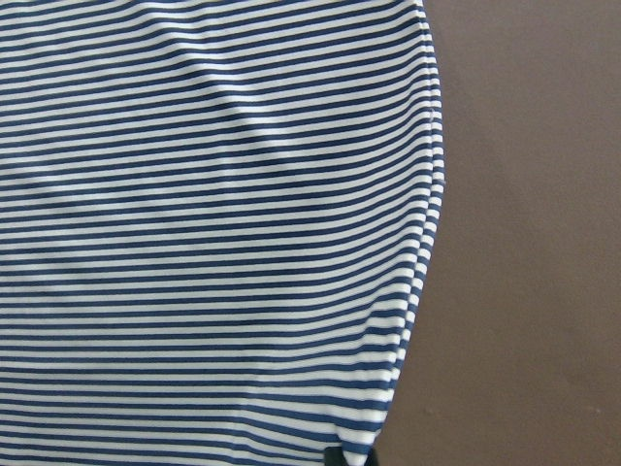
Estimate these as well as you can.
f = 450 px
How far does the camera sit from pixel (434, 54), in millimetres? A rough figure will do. 219 mm
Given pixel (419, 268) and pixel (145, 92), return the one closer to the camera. pixel (419, 268)
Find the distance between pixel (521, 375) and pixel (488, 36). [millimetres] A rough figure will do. 162 mm
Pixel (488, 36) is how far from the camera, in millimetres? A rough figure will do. 215 mm
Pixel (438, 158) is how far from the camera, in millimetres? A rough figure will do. 207 mm
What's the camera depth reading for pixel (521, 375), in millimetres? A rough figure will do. 212 mm
